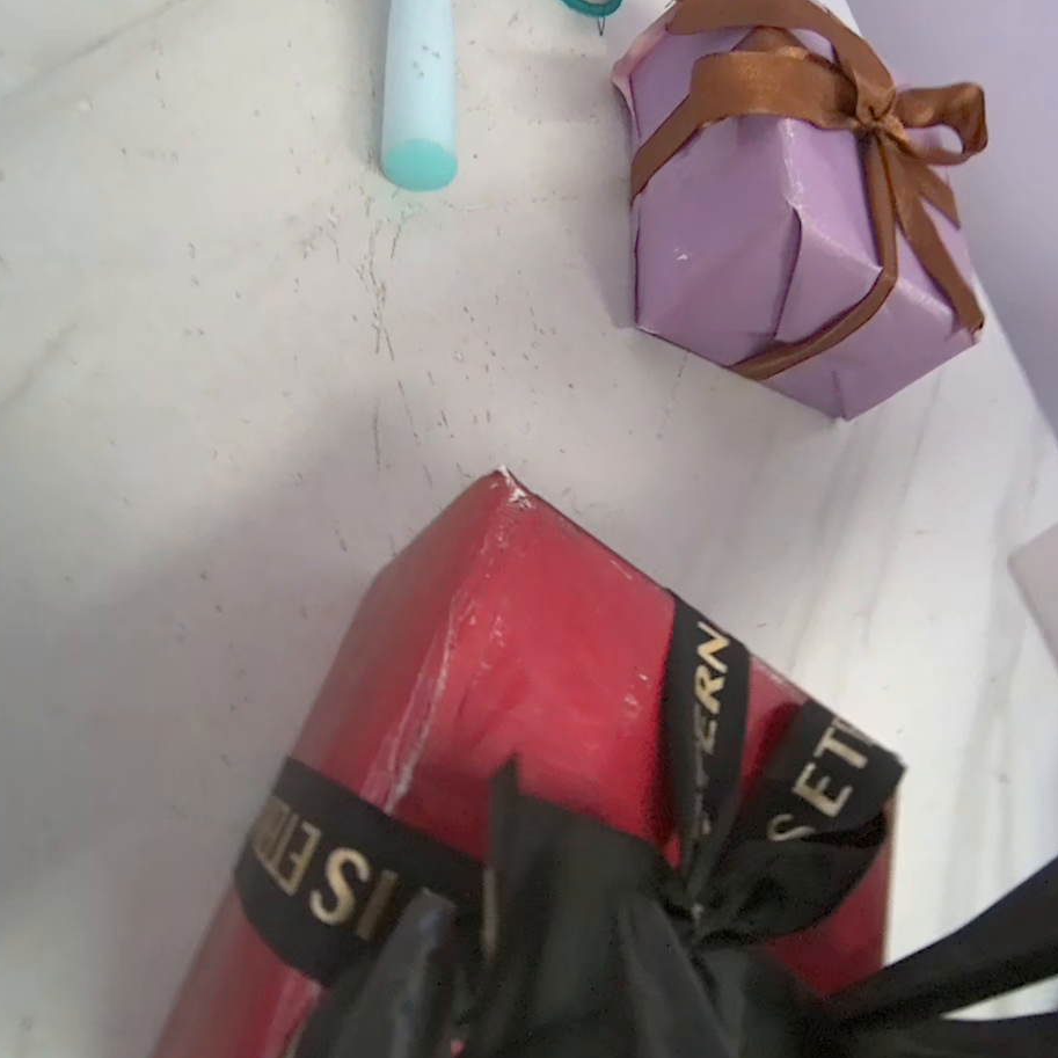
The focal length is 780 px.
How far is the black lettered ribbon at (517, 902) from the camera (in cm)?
16.2
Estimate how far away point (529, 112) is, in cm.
32.6
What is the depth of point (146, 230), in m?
0.218
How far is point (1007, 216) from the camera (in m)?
0.589
